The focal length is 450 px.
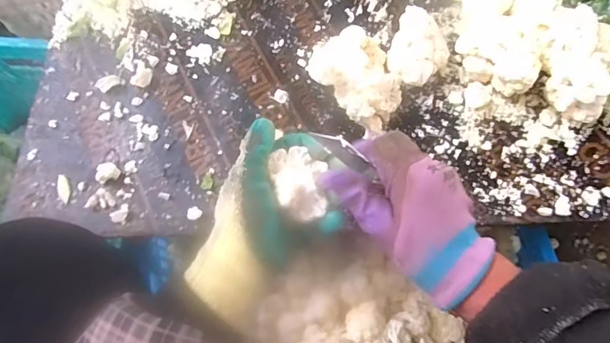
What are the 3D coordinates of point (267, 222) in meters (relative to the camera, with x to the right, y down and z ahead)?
(-0.029, 0.041, 0.372)

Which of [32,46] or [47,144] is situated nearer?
[47,144]

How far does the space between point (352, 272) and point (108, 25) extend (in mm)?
461

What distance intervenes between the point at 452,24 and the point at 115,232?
1.577 feet

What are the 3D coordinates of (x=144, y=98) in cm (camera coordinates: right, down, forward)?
(-19.8, -9.2, 57.4)

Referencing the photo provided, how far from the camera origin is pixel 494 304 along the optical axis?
307 mm

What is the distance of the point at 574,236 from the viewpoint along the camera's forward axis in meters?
0.818

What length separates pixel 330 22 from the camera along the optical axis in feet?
1.920

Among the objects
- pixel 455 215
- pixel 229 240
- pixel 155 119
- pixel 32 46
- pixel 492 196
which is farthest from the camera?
pixel 32 46

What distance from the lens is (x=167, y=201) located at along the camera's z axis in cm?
52.9

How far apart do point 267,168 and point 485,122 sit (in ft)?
0.917

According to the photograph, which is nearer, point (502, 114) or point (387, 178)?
point (387, 178)

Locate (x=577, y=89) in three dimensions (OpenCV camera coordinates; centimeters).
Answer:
(30.4, -9.1, 47.3)

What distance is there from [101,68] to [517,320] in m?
0.551

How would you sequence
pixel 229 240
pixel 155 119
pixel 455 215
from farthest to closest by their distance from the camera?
pixel 155 119 > pixel 229 240 > pixel 455 215

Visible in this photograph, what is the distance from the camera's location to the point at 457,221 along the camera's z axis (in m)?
0.313

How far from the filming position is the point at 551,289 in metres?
0.294

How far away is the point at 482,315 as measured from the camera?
31.1 cm

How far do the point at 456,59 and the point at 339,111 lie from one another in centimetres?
16.3

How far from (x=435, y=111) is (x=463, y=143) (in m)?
0.051

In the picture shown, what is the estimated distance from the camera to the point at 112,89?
58.2 centimetres

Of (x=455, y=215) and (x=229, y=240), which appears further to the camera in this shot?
(x=229, y=240)

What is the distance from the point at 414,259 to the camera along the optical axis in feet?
1.039
